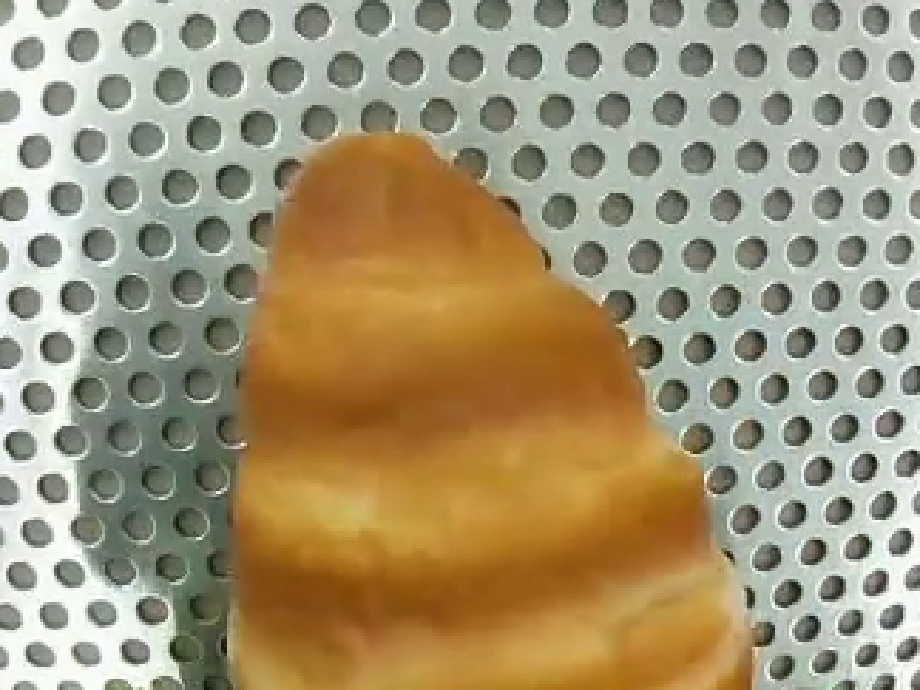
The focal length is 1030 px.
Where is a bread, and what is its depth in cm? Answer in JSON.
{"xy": [492, 668], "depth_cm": 11.1}
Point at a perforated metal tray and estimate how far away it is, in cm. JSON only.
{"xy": [853, 44], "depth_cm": 13.7}
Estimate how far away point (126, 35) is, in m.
0.128
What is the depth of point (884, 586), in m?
0.164
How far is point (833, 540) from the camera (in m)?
0.160
